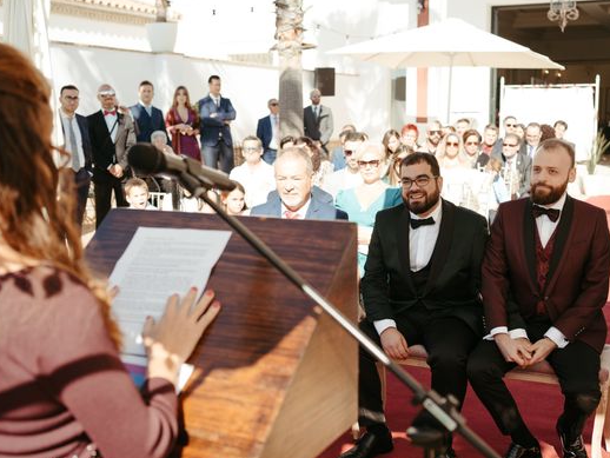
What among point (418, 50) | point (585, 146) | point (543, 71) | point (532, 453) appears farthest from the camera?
point (543, 71)

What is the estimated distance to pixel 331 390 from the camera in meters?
1.87

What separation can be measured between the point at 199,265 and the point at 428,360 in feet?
7.97

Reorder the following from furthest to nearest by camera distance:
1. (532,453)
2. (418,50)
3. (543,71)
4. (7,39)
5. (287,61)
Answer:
(543,71) > (287,61) > (418,50) > (7,39) > (532,453)

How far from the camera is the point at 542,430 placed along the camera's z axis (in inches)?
176

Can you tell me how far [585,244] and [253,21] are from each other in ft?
61.1

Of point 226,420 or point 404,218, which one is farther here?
point 404,218

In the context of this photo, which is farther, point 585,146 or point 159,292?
point 585,146

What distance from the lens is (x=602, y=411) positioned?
155 inches

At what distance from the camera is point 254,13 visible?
70.8 feet

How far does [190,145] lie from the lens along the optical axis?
12.1 meters

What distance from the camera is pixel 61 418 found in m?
1.51

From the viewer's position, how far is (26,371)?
1432mm

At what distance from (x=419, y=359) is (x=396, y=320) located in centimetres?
31

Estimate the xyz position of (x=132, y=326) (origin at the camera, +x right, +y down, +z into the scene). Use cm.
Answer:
(-39, 22, 182)

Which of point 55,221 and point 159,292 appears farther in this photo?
point 159,292

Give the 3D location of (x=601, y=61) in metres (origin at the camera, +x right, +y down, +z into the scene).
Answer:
(11.24, -6.34, 30.45)

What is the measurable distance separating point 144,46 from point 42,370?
19.6 meters

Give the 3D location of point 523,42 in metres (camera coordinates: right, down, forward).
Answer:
(7.43, -6.32, 27.29)

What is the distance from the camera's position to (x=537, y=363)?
13.2ft

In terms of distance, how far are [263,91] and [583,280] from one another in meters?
15.4

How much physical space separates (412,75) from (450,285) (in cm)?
1481

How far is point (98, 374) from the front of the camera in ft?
4.69
